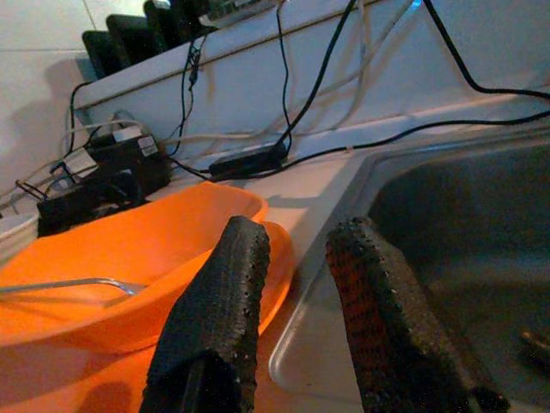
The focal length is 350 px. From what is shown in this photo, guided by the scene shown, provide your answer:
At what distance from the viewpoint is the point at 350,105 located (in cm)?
54.6

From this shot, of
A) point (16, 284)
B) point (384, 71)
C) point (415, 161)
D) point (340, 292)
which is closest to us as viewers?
point (340, 292)

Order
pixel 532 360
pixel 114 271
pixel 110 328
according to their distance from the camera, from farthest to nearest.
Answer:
pixel 532 360 > pixel 114 271 > pixel 110 328

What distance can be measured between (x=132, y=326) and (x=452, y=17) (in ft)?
1.67

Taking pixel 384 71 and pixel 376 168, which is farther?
pixel 384 71

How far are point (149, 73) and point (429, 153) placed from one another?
0.53 meters

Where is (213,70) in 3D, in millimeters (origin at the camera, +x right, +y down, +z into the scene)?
(-110, -239, 610)

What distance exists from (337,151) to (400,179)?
158 millimetres

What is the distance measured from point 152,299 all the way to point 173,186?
1.832 ft

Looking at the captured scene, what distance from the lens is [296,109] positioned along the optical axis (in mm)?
573

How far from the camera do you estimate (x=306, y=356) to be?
178 mm

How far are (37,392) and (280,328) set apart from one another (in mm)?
145

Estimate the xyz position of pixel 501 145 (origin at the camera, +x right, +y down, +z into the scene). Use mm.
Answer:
(272, -69, 406)

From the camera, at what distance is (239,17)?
0.52 metres

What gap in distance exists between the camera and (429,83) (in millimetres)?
490

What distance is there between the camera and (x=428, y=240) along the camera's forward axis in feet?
1.44

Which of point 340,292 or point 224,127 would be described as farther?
point 224,127

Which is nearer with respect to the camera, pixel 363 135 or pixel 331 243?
pixel 331 243

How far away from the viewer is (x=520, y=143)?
0.40 m

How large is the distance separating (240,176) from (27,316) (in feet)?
1.28

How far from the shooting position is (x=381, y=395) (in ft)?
0.22

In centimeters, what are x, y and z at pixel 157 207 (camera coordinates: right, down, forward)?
(-10.9, 0.4, 31.9)

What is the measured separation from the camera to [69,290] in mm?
259
